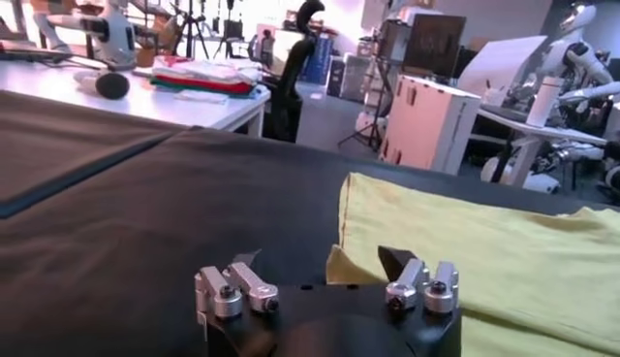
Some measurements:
- Is the distance from the camera to the shirt seen at <340, 267> smaller than the distance from the camera to the surface at <407, 134>? Reply YES or NO.
- YES
- Is the distance from the camera to the surface at <53, 82> smaller than the distance from the camera to the surface at <487, 110>? Reply YES or NO.
- YES
- Is the distance from the camera to the surface at <49, 93> smaller than the distance from the camera to the surface at <276, 181>? Reply YES or NO.
- NO
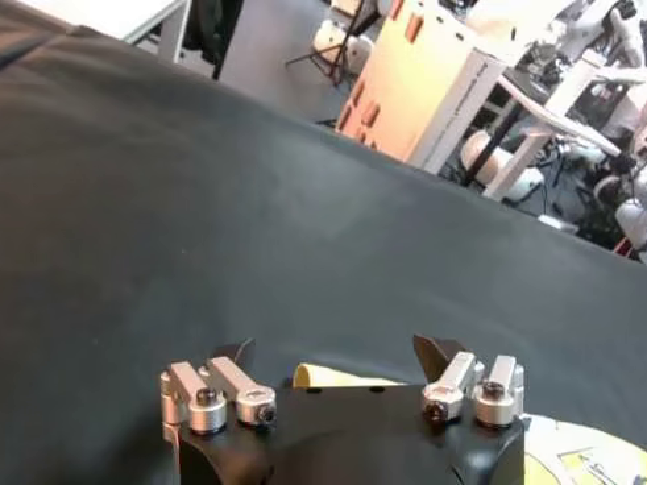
- Is the distance from the camera to the surface at <12, 70> smaller than the distance from the camera to the surface at <90, 175>? Reply YES or NO.
- NO
- Is the distance from the camera to the surface at <460, 42> smaller than the distance from the camera to the surface at <5, 38>? Reply YES or NO.
- NO
- Is the distance from the camera to the surface at <25, 269> smaller than the distance from the camera to the surface at <612, 315>? Reply YES or NO.
- YES
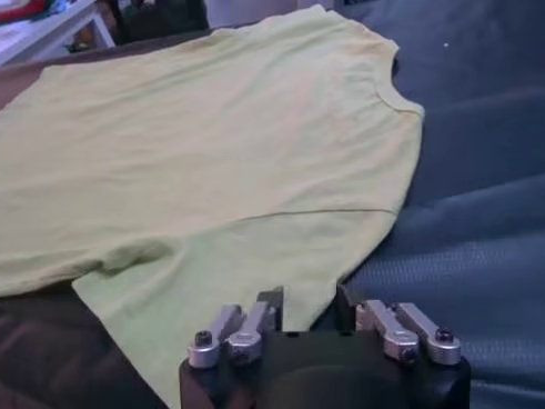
- Is the distance from the camera to the surface at <470, 142> smaller than the distance from the camera to the surface at <288, 133>? Reply YES or NO.
- YES
- Is the distance from the camera to the surface at <357, 18> smaller than the distance from the camera to the T-shirt seen at <192, 156>? Reply YES or NO.
- NO
- Is the distance from the camera to the surface at <339, 78> smaller than the distance from the camera to the surface at <362, 159>? Reply YES or NO.
- NO
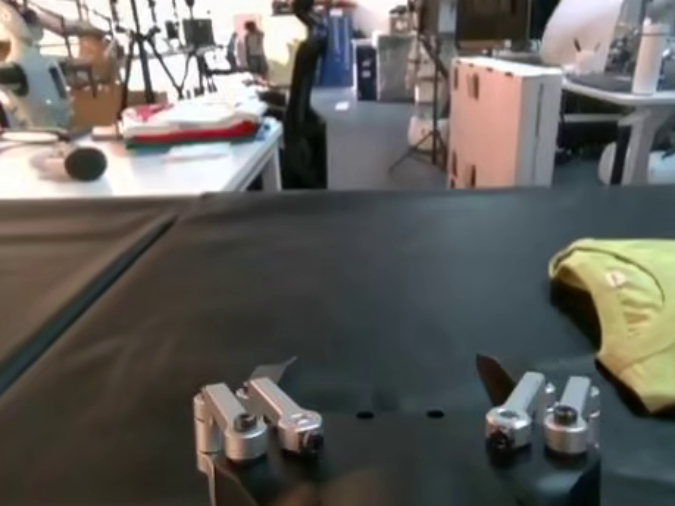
- Is the distance from the camera to the surface at <52, 475> smaller than the distance from the camera to the surface at <468, 206>? Reply YES or NO.
- YES
- Is the distance from the camera to the surface at <652, 374> smaller than the distance from the camera to the surface at <318, 341>? Reply YES or NO.
- YES
